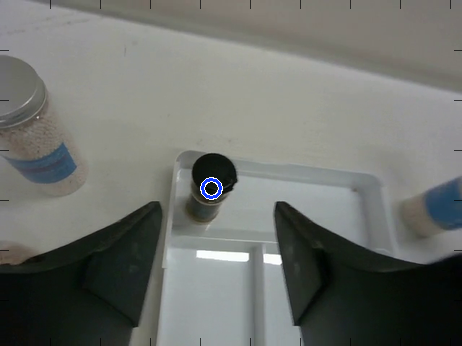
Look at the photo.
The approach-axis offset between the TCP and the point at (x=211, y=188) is 7 centimetres.
